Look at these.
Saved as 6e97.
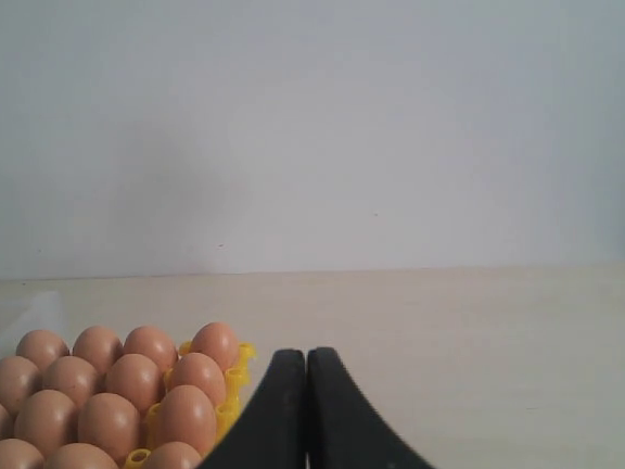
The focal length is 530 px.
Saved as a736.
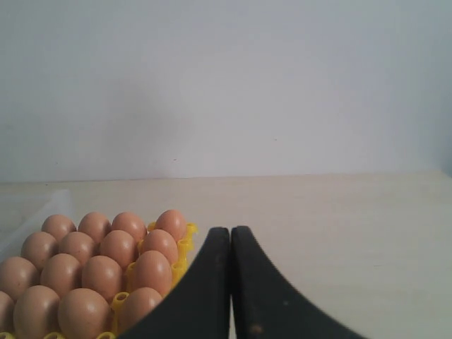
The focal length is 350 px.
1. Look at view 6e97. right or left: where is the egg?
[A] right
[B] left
B
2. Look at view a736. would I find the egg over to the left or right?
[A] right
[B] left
B
